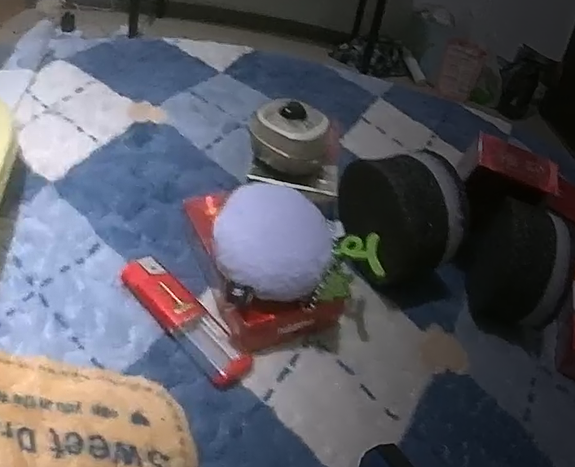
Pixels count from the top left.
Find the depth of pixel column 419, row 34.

The distance between the camera and pixel column 419, row 34 comes out to 76.6 inches.

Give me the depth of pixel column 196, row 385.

The estimated depth of pixel column 196, row 385 from the camera is 8.6 inches.

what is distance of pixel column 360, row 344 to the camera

From where the picture was taken, pixel column 360, row 344 is about 10.0 inches away.

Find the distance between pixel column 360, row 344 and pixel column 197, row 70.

Going straight from pixel column 360, row 344 to pixel column 197, row 70 covers 11.1 inches.

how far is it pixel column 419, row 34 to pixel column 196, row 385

The estimated distance from pixel column 196, row 385 to pixel column 419, row 34 is 80.4 inches.

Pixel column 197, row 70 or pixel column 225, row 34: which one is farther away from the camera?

Looking at pixel column 197, row 70 and pixel column 225, row 34, the one further back is pixel column 225, row 34.

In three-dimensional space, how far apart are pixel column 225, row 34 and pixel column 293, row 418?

The distance separating pixel column 225, row 34 and pixel column 293, row 418 is roughly 74.2 inches.

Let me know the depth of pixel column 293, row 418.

Seen from the camera, pixel column 293, row 418 lies at a depth of 8.5 inches.

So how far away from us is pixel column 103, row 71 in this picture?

The distance between the camera and pixel column 103, row 71 comes out to 15.3 inches.

